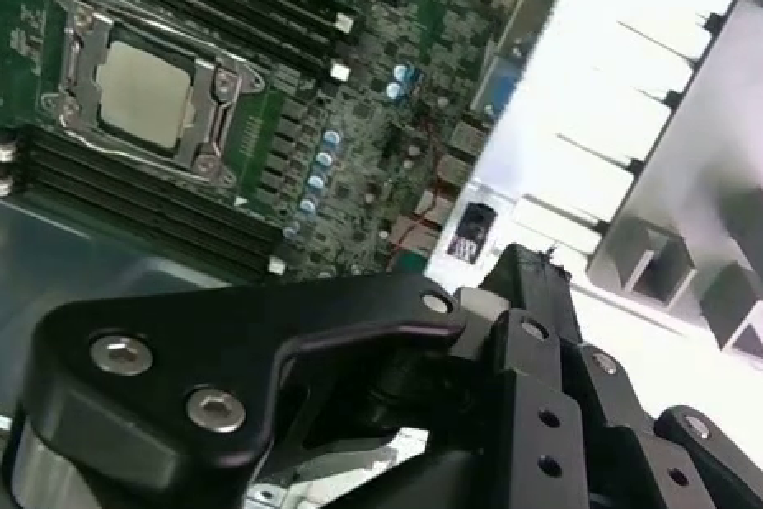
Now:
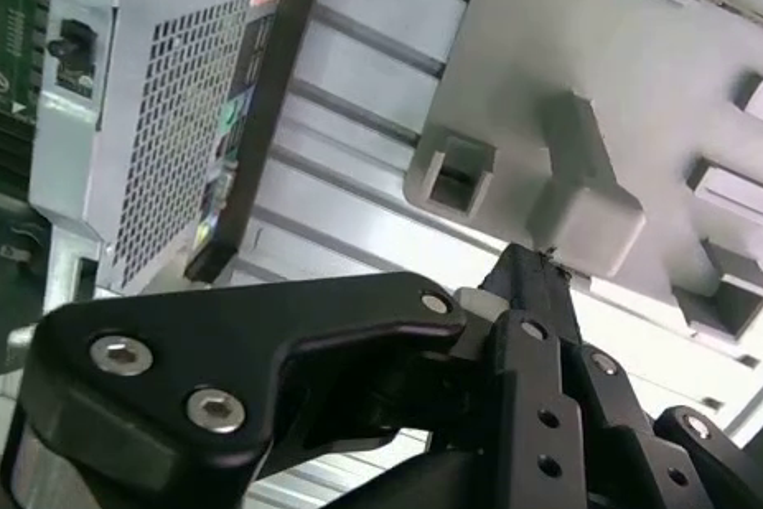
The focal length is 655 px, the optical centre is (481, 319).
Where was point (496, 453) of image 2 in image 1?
on the gripper
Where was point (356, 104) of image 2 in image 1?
[553, 196]
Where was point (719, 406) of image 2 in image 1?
out of view
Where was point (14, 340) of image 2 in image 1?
hidden
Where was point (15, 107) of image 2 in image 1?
[235, 201]
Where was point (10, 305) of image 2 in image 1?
hidden
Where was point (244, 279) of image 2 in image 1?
hidden
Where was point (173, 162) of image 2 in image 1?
hidden
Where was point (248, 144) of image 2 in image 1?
hidden
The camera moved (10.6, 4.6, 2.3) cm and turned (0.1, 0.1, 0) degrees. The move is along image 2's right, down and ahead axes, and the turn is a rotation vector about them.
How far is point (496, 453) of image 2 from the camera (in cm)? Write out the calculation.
Match in image 1: it moves with the camera, so can't triangulate
Depth by eye ≈ 8.4 cm
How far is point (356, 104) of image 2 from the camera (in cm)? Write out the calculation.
Match in image 1: (553, 196)
Lens distortion: small
Corrected for the turn = (553, 196) rotated by (-0.1, -0.1, 0) degrees = (552, 197)
Disparity in x = 552 - 356 = 196 px
Pixels from centre = 552 - 481 = 71 px
Depth = (focal length * move right - pixels from centre * move ahead) / disparity = (655 * 10.6 - 71 * 2.3) / 196 = (6943 - 163.3) / 196 = 6779.7 / 196 = 34.6 cm
